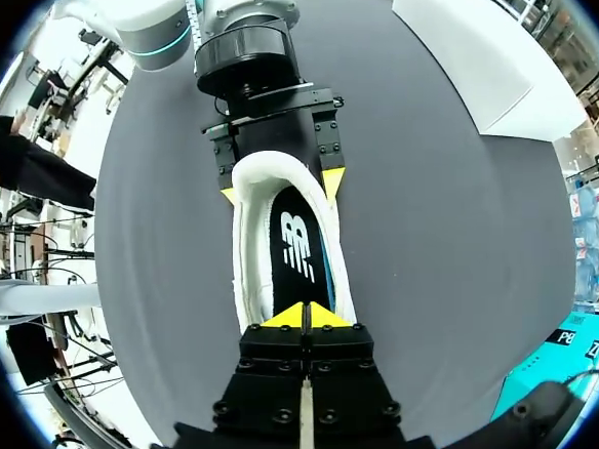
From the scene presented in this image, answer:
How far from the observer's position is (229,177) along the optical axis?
193mm

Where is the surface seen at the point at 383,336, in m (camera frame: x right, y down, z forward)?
(0.091, 0.124, 0.201)

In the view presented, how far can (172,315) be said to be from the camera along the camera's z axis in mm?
231

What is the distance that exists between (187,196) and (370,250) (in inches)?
9.06

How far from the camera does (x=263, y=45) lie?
0.094 meters

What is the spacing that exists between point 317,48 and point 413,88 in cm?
16.6

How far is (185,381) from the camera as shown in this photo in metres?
0.217

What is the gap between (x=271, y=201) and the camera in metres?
0.185

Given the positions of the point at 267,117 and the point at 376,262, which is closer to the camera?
the point at 267,117

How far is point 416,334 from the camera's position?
196mm

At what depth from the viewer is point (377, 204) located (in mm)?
221

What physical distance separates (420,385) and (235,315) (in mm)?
250

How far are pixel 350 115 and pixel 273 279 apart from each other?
210 millimetres

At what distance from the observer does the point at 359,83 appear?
0.244 metres

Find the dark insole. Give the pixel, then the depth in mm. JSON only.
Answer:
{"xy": [293, 248], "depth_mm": 184}

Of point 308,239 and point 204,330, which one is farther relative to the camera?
point 204,330

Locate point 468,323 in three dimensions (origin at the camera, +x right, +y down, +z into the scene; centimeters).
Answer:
(21.0, 12.5, 18.7)

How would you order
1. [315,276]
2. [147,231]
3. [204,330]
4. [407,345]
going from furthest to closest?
[147,231], [204,330], [407,345], [315,276]
